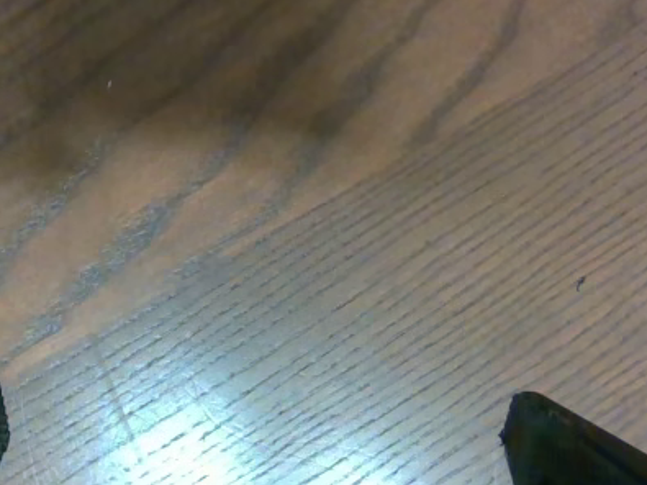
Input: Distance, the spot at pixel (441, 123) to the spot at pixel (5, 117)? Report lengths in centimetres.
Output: 12.8 centimetres
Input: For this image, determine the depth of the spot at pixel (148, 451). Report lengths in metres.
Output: 0.164 metres
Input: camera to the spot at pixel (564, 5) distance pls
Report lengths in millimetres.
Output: 166 millimetres
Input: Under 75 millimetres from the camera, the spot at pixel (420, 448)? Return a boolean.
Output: false
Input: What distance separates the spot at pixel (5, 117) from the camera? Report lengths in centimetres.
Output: 14.0 centimetres
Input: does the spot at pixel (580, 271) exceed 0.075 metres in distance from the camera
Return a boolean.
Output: true
